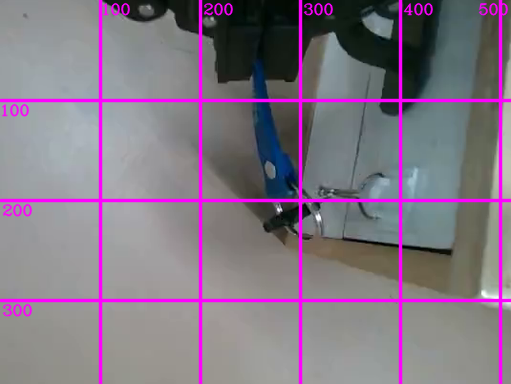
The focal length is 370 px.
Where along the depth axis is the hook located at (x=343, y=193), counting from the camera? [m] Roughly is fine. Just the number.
0.18
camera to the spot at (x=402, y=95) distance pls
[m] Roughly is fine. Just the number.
0.15
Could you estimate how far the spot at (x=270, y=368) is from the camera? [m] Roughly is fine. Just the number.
0.29
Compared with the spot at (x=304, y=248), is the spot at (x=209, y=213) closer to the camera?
No.
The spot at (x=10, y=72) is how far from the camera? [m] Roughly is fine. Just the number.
0.28
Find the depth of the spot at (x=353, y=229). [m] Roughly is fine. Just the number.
0.18
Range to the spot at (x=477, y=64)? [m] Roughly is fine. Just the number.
0.12
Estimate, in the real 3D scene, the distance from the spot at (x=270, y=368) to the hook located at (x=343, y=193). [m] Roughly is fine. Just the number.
0.18
